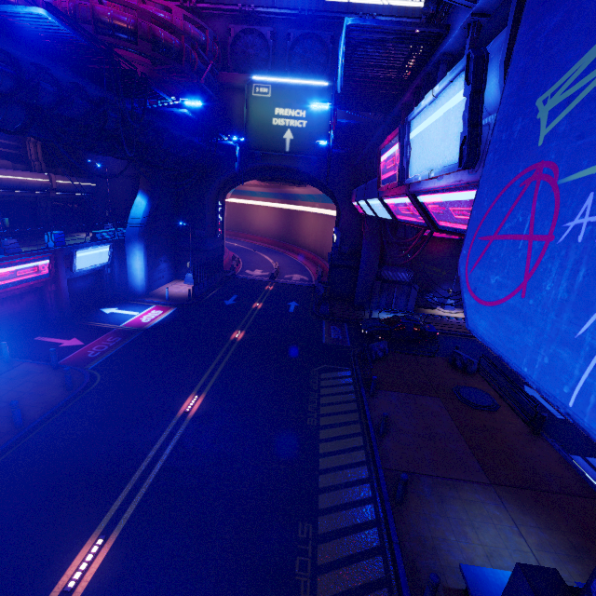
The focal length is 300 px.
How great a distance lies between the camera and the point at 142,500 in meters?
8.97

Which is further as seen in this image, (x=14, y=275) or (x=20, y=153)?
(x=20, y=153)

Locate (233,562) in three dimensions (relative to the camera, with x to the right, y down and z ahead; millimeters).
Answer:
(-1667, 6824, 7676)

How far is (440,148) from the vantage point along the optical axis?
225 inches

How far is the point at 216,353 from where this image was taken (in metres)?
17.7

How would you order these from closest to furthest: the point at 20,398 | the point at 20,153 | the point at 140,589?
1. the point at 140,589
2. the point at 20,398
3. the point at 20,153

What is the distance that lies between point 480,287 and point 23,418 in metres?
15.5

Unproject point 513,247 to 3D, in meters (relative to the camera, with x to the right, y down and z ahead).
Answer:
(2.36, -0.56, 3.26)

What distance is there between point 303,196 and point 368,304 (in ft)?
93.6

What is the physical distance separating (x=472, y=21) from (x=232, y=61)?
28.9 meters

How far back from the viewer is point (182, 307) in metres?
24.1

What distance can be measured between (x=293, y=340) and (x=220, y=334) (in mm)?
4991

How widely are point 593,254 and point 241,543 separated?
9892 millimetres

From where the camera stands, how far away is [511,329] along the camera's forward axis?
10.3 ft

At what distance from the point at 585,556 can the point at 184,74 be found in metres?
31.3

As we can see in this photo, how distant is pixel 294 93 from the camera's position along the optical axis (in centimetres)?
2505

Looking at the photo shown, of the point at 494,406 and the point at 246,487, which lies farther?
the point at 494,406

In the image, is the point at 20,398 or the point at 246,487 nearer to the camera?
the point at 246,487

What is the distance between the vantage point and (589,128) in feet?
8.11

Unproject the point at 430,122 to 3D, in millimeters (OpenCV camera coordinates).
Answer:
(2722, -3601, 6113)

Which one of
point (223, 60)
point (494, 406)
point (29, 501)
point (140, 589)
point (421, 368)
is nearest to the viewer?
point (140, 589)

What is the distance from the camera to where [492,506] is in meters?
9.72

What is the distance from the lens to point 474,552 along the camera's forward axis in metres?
8.30
